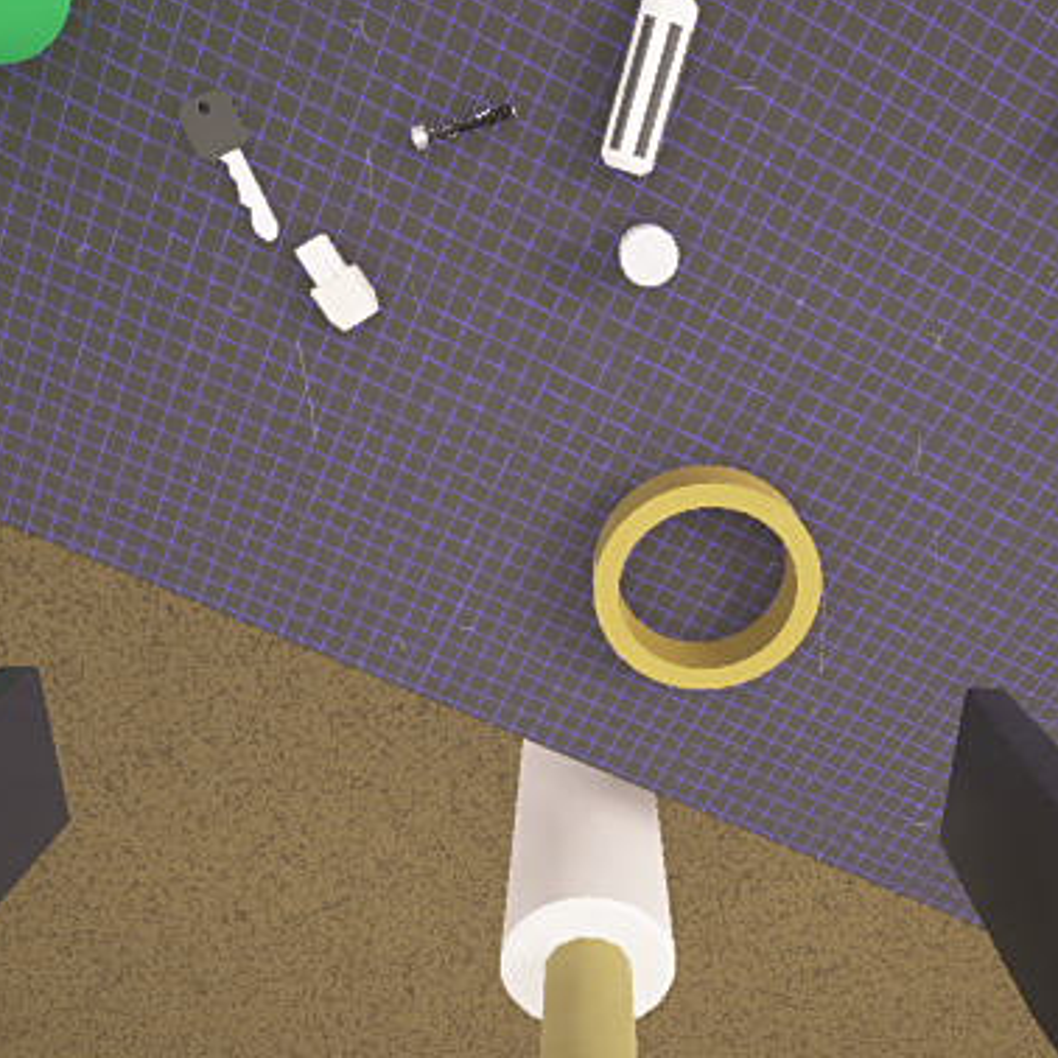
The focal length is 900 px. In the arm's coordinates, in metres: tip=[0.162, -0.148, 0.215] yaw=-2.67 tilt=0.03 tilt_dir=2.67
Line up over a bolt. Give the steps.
Bolt: pixel (460, 127)
Going straight down, the gripper lands at: (558, 343)
Gap right in the image ≈ -0.037 m
Gap up in the image ≈ 0.079 m
Image right, in the arm's axes = (cos(yaw), sin(yaw)) = (cos(-2.67), sin(-2.67)) = (-0.891, -0.454)
Image up, in the arm's axes = (-sin(yaw), cos(yaw)) = (0.454, -0.891)
Move = gap right × image right + gap up × image up = -0.037 × (-0.891, -0.454) + 0.079 × (0.454, -0.891) = (0.069, -0.054) m
Goal = tip + move = (0.162, -0.148) + (0.069, -0.054) = (0.231, -0.202) m
Distance to move = √(0.069² + (-0.054)²) = 0.088 m
Already lined up (within 0.02 m)? 0.088 ≥ 0.02, so no
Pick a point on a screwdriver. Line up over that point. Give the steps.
Screwdriver: pixel (650, 79)
Going straight down, the gripper lands at: (558, 343)
Gap right in the image ≈ 0.031 m
Gap up in the image ≈ 0.095 m
Image right, in the arm's axes = (cos(yaw), sin(yaw)) = (cos(-2.67), sin(-2.67)) = (-0.891, -0.454)
Image up, in the arm's axes = (-sin(yaw), cos(yaw)) = (0.454, -0.891)
Move = gap right × image right + gap up × image up = 0.031 × (-0.891, -0.454) + 0.095 × (0.454, -0.891) = (0.016, -0.099) m
Goal = tip + move = (0.162, -0.148) + (0.016, -0.099) = (0.178, -0.247) m
Distance to move = √(0.016² + (-0.099)²) = 0.100 m
Already lined up (within 0.02 m)? 0.100 ≥ 0.02, so no
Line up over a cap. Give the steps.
Cap: pixel (647, 256)
Going straight down, the gripper lands at: (558, 343)
Gap right in the image ≈ 0.032 m
Gap up in the image ≈ 0.037 m
Image right, in the arm's axes = (cos(yaw), sin(yaw)) = (cos(-2.67), sin(-2.67)) = (-0.891, -0.454)
Image up, in the arm's axes = (-sin(yaw), cos(yaw)) = (0.454, -0.891)
Move = gap right × image right + gap up × image up = 0.032 × (-0.891, -0.454) + 0.037 × (0.454, -0.891) = (-0.012, -0.047) m
Goal = tip + move = (0.162, -0.148) + (-0.012, -0.047) = (0.150, -0.195) m
Distance to move = √((-0.012)² + (-0.047)²) = 0.049 m
Already lined up (within 0.02 m)? 0.049 ≥ 0.02, so no
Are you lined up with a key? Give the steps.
Key: pixel (228, 144)
Going straight down, the gripper lands at: (558, 343)
Gap right in the image ≈ -0.124 m
Gap up in the image ≈ 0.071 m
Image right, in the arm's axes = (cos(yaw), sin(yaw)) = (cos(-2.67), sin(-2.67)) = (-0.891, -0.454)
Image up, in the arm's axes = (-sin(yaw), cos(yaw)) = (0.454, -0.891)
Move = gap right × image right + gap up × image up = -0.124 × (-0.891, -0.454) + 0.071 × (0.454, -0.891) = (0.143, -0.007) m
Goal = tip + move = (0.162, -0.148) + (0.143, -0.007) = (0.305, -0.155) m
Distance to move = √(0.143² + (-0.007)²) = 0.143 m
Lined up (within 0.02 m)? 0.143 ≥ 0.02, so no
